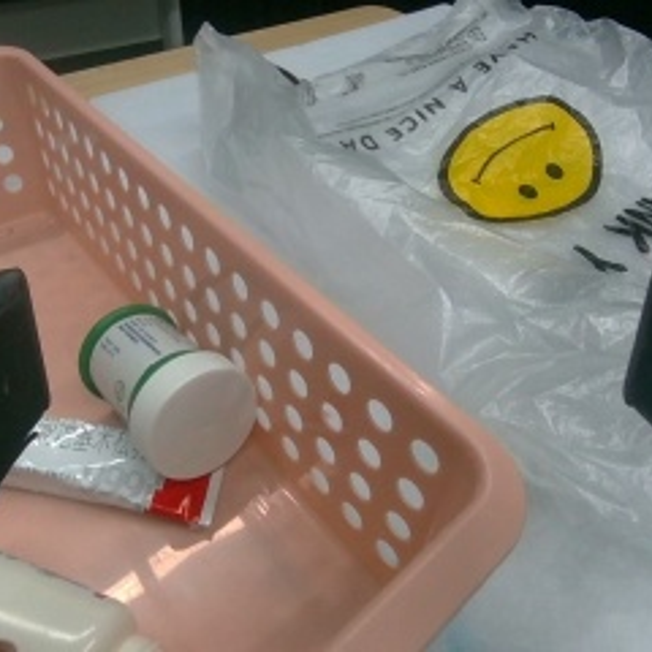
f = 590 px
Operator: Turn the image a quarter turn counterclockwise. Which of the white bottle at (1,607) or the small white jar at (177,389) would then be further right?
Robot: The white bottle.
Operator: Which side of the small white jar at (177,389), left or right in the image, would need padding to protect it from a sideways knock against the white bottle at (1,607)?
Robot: Left.
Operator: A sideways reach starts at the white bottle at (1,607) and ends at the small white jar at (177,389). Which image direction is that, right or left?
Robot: Right.
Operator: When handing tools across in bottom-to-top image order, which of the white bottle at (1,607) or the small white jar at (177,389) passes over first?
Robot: The white bottle.
